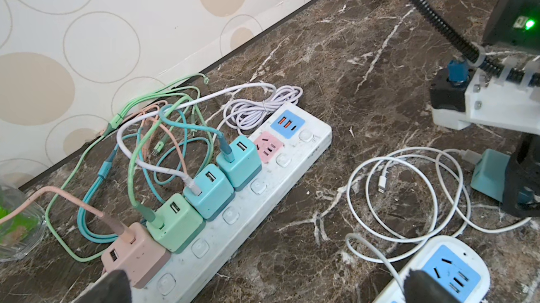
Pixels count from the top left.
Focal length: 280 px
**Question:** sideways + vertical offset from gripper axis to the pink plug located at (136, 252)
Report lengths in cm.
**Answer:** 11.5cm left and 11.3cm down.

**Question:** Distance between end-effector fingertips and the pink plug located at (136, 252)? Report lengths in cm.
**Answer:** 19.3cm.

